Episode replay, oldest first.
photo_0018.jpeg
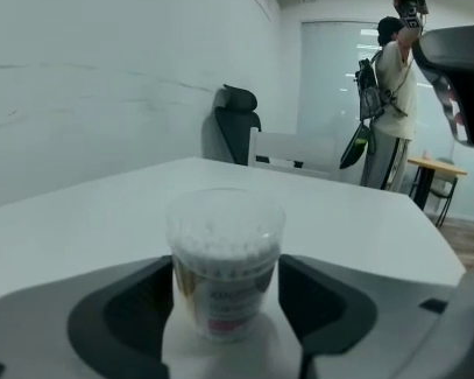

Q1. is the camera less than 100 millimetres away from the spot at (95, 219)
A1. No.

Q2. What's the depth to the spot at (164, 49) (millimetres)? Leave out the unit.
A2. 596

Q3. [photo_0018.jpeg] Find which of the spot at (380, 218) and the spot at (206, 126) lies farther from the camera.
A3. spot at (206, 126)

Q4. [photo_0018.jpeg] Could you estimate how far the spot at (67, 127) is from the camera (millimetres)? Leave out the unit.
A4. 381

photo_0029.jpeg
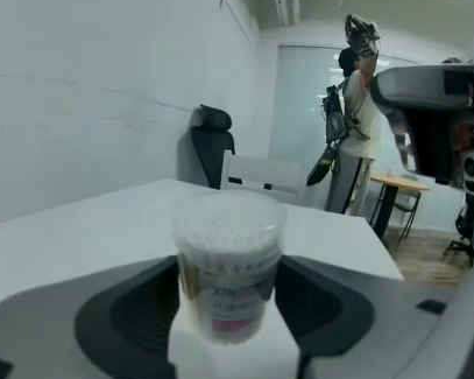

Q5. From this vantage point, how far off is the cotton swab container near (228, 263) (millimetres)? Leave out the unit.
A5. 69

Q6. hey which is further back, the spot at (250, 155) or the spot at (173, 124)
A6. spot at (250, 155)

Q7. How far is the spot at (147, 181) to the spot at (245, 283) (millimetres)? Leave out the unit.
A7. 872

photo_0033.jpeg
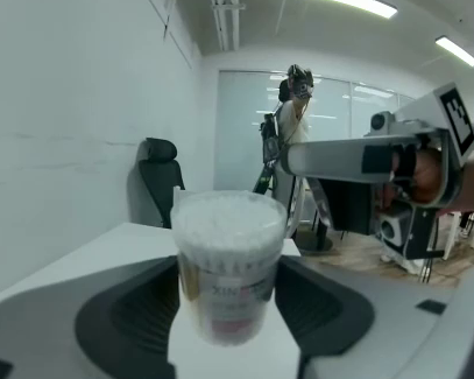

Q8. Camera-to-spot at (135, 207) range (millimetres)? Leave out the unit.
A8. 1071

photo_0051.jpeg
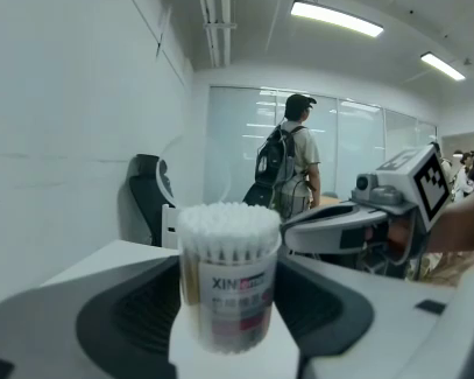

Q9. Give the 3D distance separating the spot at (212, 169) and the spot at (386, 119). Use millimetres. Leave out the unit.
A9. 3312

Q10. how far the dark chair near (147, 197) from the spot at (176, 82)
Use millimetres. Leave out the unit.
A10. 1432

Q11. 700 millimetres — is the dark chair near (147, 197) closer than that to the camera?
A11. No.

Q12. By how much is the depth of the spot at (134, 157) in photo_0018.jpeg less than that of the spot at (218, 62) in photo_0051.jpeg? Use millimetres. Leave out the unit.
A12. 1608

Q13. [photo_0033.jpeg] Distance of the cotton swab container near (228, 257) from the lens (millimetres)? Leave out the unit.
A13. 67

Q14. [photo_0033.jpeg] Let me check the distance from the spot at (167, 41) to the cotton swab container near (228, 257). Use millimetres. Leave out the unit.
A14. 1787

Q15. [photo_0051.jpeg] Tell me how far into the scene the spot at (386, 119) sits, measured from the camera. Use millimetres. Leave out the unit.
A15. 2542

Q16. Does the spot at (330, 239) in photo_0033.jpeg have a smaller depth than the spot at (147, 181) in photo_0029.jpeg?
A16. No.

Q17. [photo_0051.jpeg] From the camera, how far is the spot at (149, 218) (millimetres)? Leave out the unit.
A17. 1062

